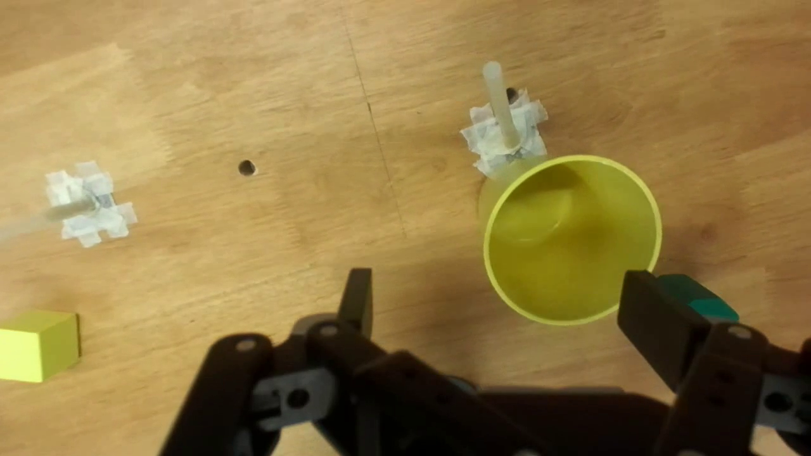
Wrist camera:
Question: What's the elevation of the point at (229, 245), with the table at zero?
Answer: Its height is 0.00m.

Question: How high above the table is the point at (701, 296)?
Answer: Its height is 0.03m.

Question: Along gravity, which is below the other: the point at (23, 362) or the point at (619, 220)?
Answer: The point at (23, 362) is lower.

